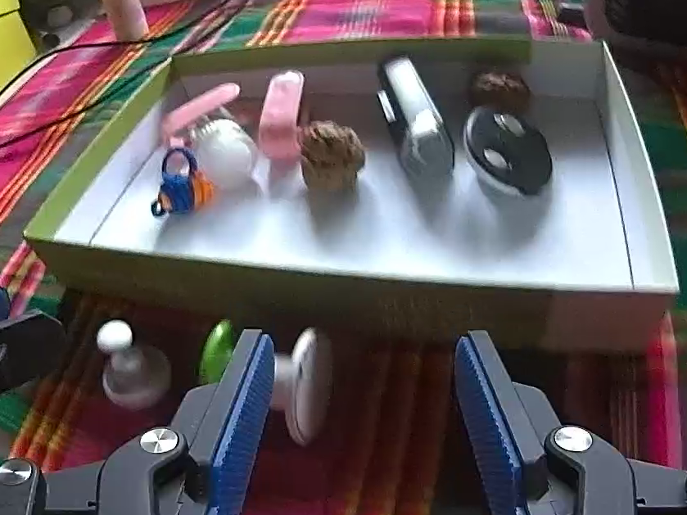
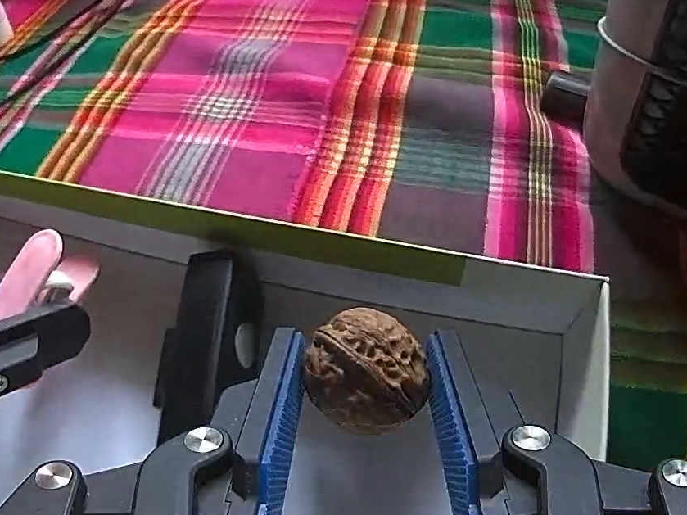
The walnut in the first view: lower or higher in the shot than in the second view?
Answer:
higher
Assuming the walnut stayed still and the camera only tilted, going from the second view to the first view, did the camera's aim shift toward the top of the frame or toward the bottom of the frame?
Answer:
toward the bottom of the frame
